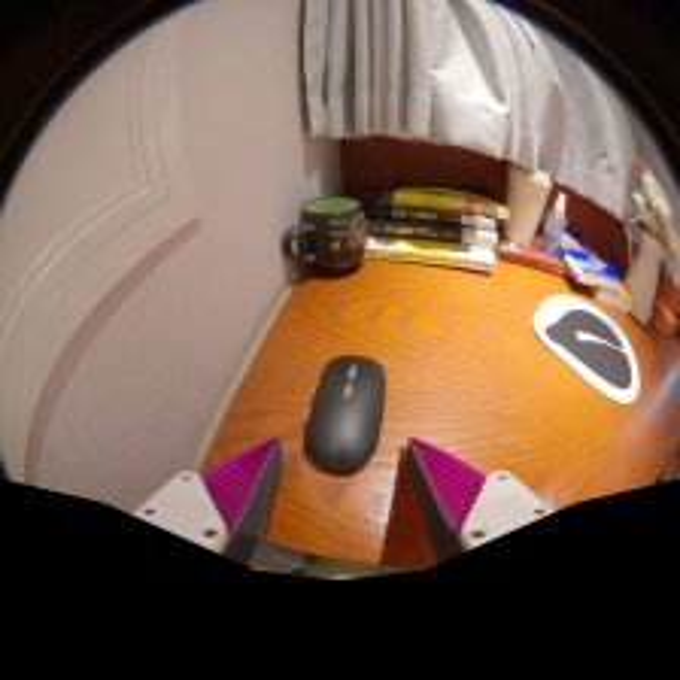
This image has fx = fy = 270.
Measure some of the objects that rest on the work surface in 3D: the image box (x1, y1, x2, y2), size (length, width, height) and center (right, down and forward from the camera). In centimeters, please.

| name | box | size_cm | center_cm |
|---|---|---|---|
| black computer mouse | [304, 355, 386, 474] | [9.6, 5.5, 3.2] | [0.6, 6.0, 20.9] |

